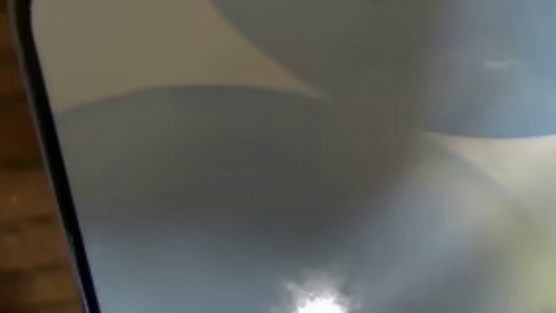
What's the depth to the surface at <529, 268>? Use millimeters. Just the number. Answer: 81
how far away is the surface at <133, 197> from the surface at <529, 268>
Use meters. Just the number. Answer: 0.052
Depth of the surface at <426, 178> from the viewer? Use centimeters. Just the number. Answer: 7.8
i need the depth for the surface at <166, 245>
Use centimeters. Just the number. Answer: 8.5
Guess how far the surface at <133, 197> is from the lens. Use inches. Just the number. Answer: 3.3
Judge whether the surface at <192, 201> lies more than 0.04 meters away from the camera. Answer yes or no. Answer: Yes.
